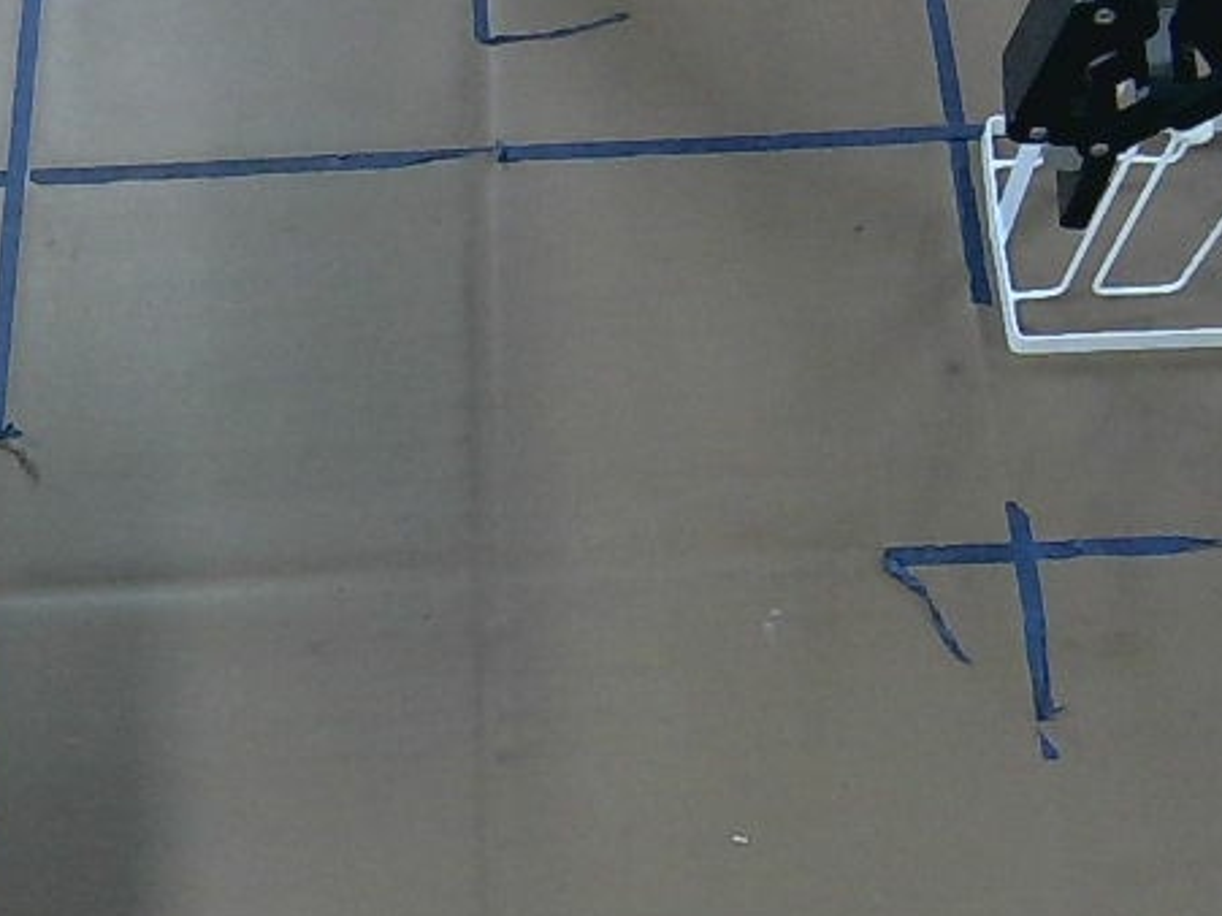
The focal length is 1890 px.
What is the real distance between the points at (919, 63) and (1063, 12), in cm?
53.5
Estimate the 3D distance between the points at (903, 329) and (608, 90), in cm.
20.4
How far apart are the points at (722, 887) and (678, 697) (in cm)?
8.9
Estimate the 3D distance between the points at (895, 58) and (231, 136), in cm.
35.1
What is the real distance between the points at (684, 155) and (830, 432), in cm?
18.0
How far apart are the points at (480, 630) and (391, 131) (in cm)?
28.9
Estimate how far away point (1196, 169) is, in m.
0.952
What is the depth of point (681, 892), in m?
0.814
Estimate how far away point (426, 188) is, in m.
0.979
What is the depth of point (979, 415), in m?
0.905
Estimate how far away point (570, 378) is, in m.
0.925
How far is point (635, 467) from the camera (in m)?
0.905
